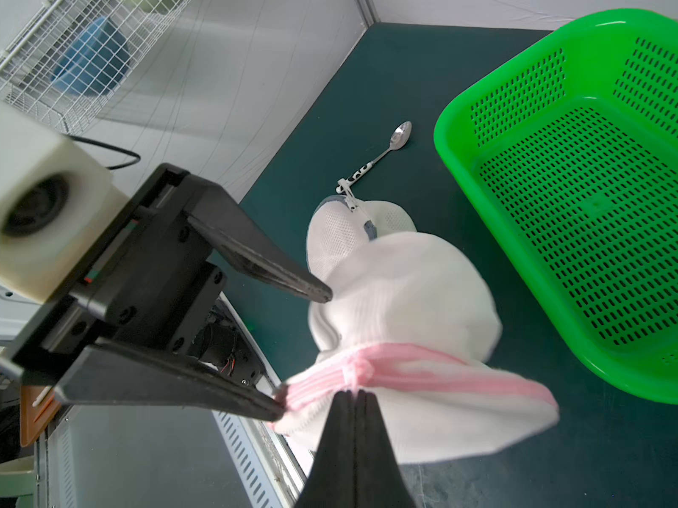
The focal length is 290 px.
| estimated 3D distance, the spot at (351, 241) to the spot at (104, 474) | 663 mm |
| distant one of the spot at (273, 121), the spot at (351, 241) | the spot at (273, 121) |
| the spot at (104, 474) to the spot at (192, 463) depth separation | 90 mm |
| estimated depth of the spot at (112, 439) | 611 mm |
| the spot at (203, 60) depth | 573 mm |
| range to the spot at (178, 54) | 546 mm |
